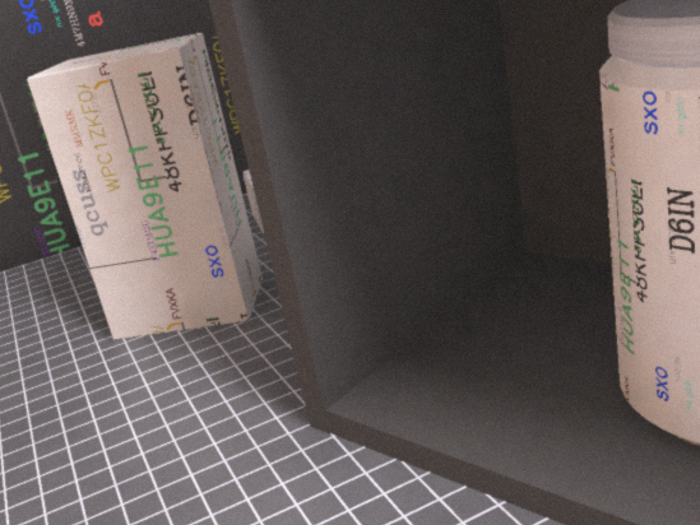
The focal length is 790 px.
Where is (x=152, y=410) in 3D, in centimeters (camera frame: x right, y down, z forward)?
(-10.3, 7.7, 40.4)

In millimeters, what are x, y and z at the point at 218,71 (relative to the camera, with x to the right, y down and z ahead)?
(-121, -175, 711)

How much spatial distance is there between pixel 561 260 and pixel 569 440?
164 mm

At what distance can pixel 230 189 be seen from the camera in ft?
1.581

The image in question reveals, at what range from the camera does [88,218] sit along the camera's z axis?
0.457 meters

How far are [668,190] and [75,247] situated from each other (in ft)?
1.782

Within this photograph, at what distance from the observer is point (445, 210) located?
1.323 ft

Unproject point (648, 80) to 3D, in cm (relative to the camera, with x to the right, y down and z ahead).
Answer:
(9.2, -5.6, 24.7)

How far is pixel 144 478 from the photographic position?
35.2 cm

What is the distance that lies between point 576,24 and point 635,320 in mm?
174

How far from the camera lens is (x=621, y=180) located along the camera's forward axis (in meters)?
0.272

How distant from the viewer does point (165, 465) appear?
358mm

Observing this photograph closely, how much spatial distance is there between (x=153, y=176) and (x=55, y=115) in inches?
2.52

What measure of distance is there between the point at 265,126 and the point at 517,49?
0.177m

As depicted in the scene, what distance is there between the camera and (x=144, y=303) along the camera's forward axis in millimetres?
478

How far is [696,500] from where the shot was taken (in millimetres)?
268

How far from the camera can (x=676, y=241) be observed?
25.9 centimetres
